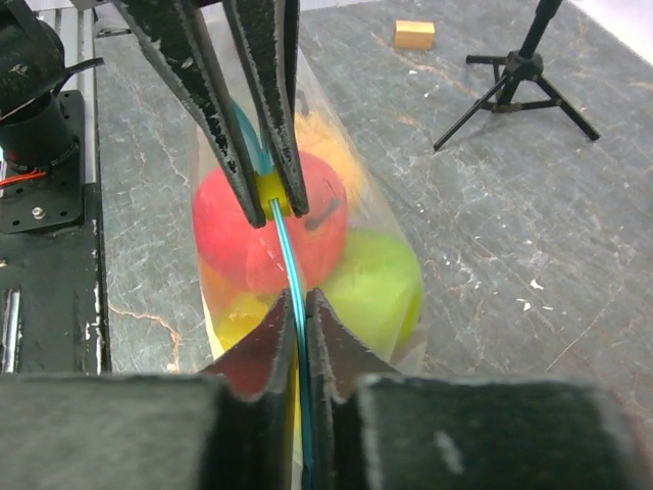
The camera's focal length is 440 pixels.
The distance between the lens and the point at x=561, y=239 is 41.8 centimetres.
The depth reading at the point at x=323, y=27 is 61.6 centimetres.
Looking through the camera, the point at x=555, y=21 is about 65.9 centimetres away.
